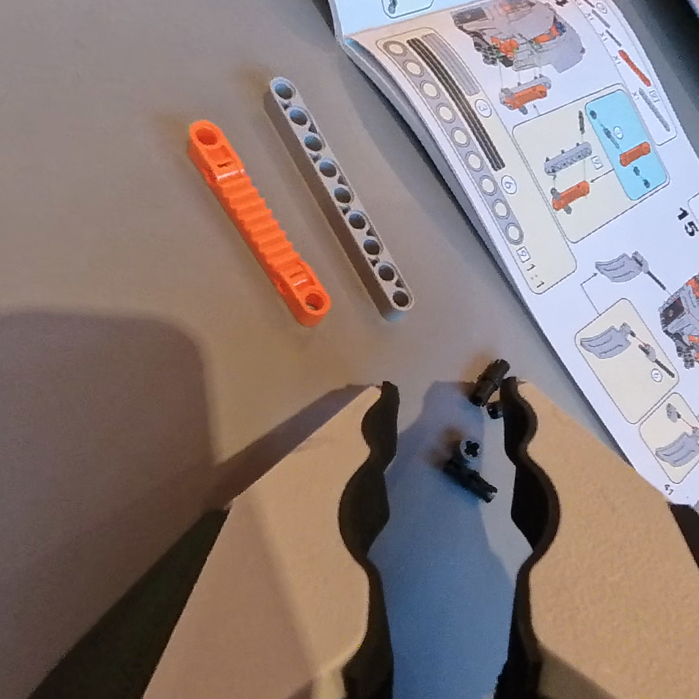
Question: I'm trying to tell which is farther from the camera, the spot at x=298, y=255 or the spot at x=334, y=12.
a: the spot at x=334, y=12
b: the spot at x=298, y=255
Answer: a

Question: I'm trying to tell which is farther from the camera, the spot at x=615, y=123 or the spot at x=606, y=568.
a: the spot at x=606, y=568
b: the spot at x=615, y=123
Answer: b

Question: I'm trying to tell which is farther from the camera, the spot at x=152, y=53 or the spot at x=306, y=458.
a: the spot at x=152, y=53
b: the spot at x=306, y=458
Answer: a

Question: Can you tell if the spot at x=451, y=54 is more than 4 inches away from the camera?
a: No
b: Yes
Answer: b

Question: What's the straight distance from the spot at x=306, y=458 over to the spot at x=298, y=255?
a: 3 inches
b: 2 inches
Answer: a

